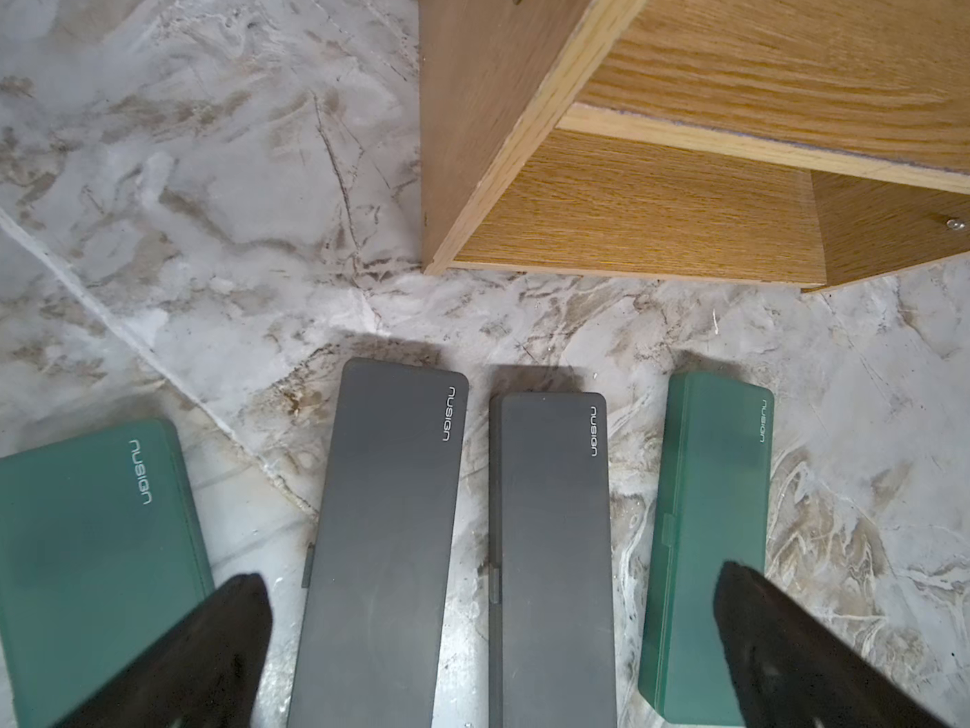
Is 40 centimetres more than the distance from the fingertips to the green case at (94, 553)?
Yes
